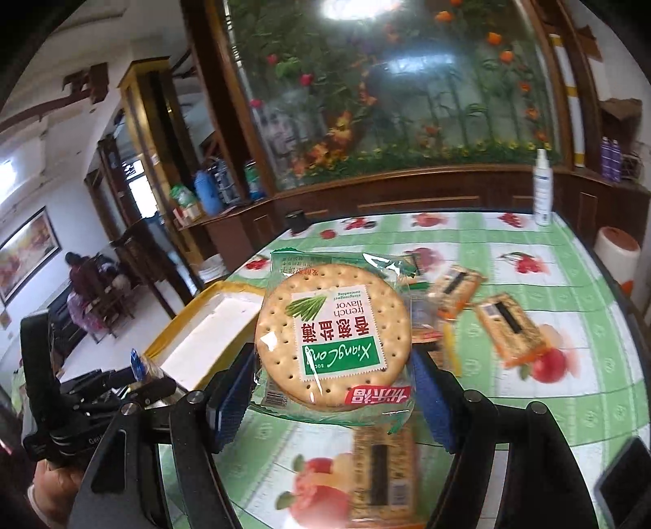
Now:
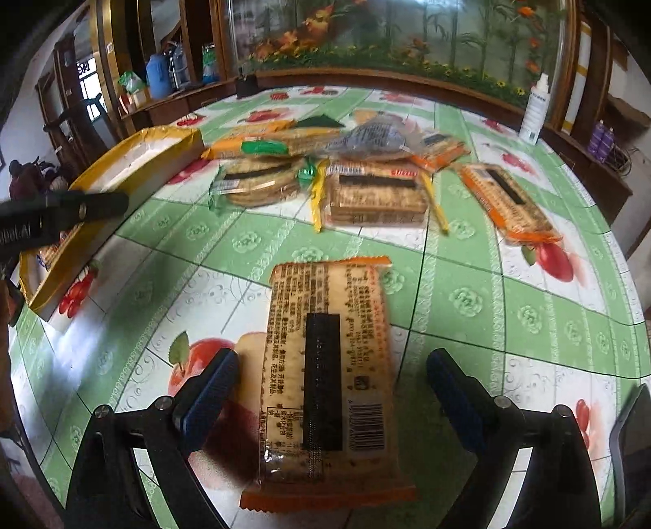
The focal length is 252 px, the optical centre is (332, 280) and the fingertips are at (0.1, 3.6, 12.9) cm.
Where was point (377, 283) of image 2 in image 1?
[409, 425]
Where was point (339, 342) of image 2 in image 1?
[387, 458]
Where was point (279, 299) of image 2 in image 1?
[357, 439]
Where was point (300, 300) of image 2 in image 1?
[368, 439]
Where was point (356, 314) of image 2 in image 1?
[396, 443]
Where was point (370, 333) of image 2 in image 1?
[403, 452]
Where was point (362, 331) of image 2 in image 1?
[399, 451]
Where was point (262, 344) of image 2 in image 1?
[348, 459]
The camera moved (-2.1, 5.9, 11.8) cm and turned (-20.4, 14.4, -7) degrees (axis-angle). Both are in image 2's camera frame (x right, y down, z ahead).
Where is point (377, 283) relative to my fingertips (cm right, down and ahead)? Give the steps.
In image 1: (409, 425)
Lens distortion: too large to triangulate
Depth by eye ≈ 12.7 cm
Right of the camera = (x - centre x) × depth / focal length = (377 - 332) × 12.7 / 252 = 2.3 cm
Down from the camera = (y - centre y) × depth / focal length = (283 - 280) × 12.7 / 252 = 0.2 cm
Offset = (right, down, depth) - fingertips = (2.3, 0.2, 12.7) - (0.1, 3.6, 12.9) = (2.2, -3.4, -0.2) cm
Is that point where the fingertips would close? no
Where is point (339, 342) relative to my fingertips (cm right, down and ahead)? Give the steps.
In image 1: (387, 458)
Lens distortion: too large to triangulate
Depth by eye ≈ 10.7 cm
Right of the camera = (x - centre x) × depth / focal length = (339 - 332) × 10.7 / 252 = 0.3 cm
Down from the camera = (y - centre y) × depth / focal length = (342 - 280) × 10.7 / 252 = 2.6 cm
Offset = (right, down, depth) - fingertips = (0.3, 2.6, 10.7) - (0.1, 3.6, 12.9) = (0.2, -1.0, -2.2) cm
Is that point where the fingertips would close? maybe
